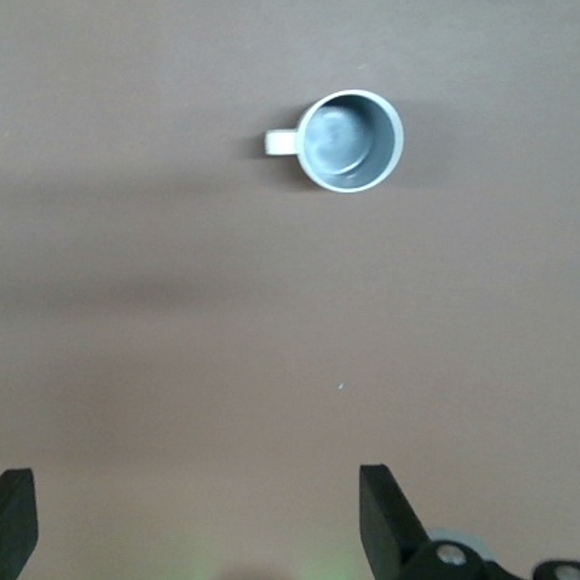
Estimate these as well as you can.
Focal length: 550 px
tool tip to the cup, distance please
Options: 72.9cm | 121.8cm | 43.6cm
-> 43.6cm
